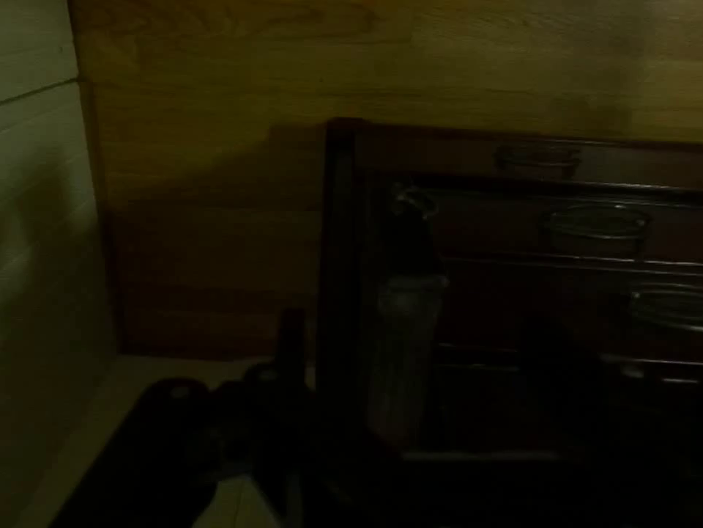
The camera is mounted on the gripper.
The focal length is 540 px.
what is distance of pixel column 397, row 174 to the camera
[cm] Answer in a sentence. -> Pixel column 397, row 174 lies at roughly 59.0 centimeters from the camera.
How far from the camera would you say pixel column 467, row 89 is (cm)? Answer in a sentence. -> The depth at pixel column 467, row 89 is 89.2 centimeters.
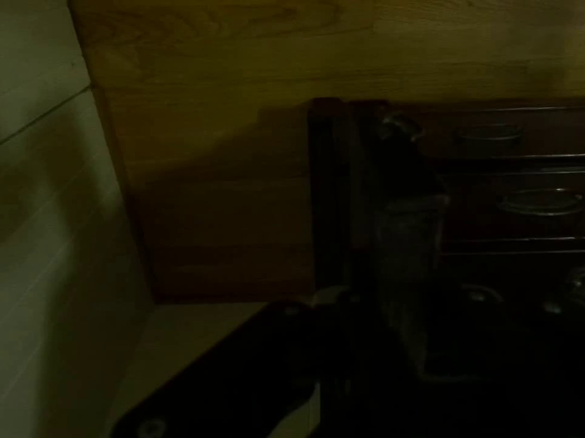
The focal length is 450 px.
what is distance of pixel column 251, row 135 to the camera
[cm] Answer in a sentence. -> Pixel column 251, row 135 lies at roughly 93.1 centimeters from the camera.
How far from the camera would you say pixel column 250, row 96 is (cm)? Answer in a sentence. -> The depth at pixel column 250, row 96 is 88.7 centimeters.
